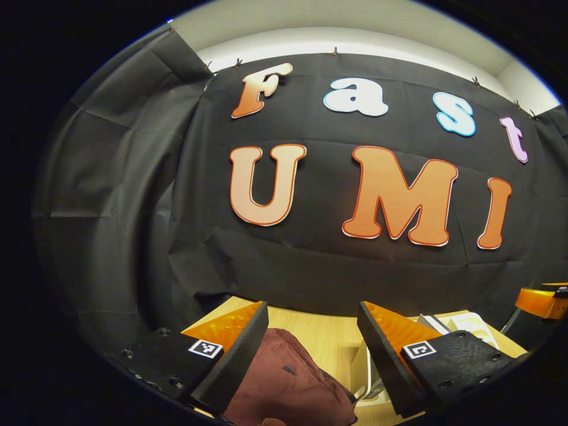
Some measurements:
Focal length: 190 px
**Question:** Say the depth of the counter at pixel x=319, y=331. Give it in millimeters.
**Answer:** Maybe 514 millimeters.

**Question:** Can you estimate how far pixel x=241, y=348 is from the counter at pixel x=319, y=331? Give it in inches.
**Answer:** I'd say 23.5 inches.

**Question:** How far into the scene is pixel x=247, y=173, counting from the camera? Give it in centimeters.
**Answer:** Looks like 64.2 centimeters.

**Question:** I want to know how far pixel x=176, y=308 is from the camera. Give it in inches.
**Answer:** 24.0 inches from the camera.

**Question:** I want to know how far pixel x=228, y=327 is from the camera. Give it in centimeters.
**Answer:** 8.9 centimeters from the camera.

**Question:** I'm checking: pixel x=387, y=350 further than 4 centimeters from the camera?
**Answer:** Yes

